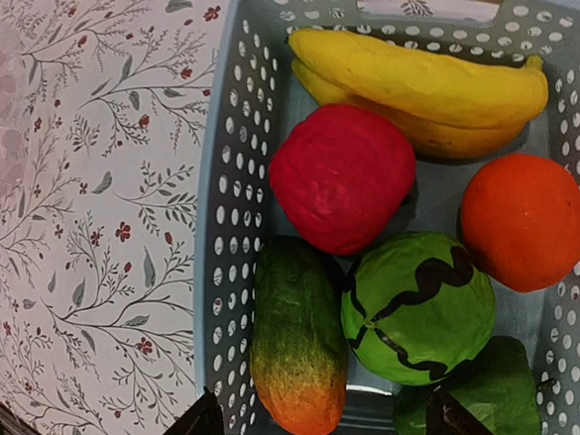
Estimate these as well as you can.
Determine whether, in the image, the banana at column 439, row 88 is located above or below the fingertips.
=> Above.
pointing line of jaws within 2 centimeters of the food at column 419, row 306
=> No.
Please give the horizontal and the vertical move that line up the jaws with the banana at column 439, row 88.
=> Right: 5.7 centimeters / up: 9.0 centimeters.
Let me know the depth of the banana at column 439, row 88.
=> Roughly 14.5 centimeters.
